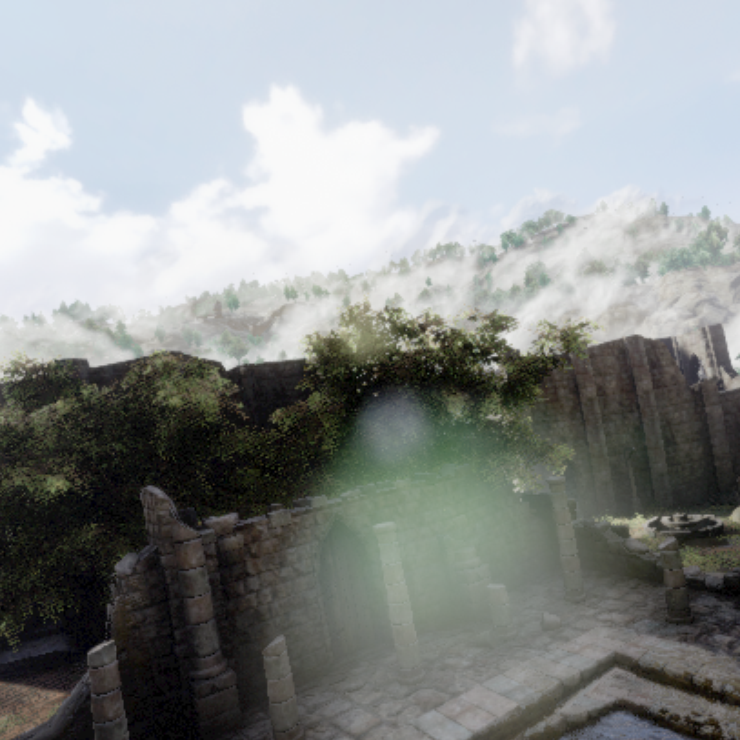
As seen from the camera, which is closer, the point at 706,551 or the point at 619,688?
the point at 619,688

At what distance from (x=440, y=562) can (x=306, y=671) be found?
5478 mm

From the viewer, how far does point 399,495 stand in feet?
61.0

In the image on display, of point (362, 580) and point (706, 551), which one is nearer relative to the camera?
point (362, 580)

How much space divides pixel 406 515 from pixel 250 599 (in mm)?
5569

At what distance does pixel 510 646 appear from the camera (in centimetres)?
1612

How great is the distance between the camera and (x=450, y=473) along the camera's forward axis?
19888 mm

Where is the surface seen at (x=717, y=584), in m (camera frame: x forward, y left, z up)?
(17.67, -10.70, -6.68)

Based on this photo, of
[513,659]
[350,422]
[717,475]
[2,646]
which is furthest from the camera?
[717,475]

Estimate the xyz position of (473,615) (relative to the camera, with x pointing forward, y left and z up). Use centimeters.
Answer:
(1831, -330, -786)

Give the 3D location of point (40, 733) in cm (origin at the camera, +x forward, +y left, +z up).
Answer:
(1275, 720, -801)

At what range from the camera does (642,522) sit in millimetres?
35675

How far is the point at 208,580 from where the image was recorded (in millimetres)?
14389

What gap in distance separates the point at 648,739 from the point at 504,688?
9.66ft

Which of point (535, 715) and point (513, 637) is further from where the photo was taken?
point (513, 637)

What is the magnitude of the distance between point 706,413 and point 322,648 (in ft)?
121

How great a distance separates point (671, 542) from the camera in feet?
52.2

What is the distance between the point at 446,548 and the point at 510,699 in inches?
256

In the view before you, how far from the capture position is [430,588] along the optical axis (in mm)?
18562

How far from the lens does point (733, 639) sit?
1444 cm

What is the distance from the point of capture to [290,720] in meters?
12.8

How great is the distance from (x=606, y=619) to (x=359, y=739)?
27.9 feet

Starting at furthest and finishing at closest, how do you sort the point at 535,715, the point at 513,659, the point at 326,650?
the point at 326,650
the point at 513,659
the point at 535,715
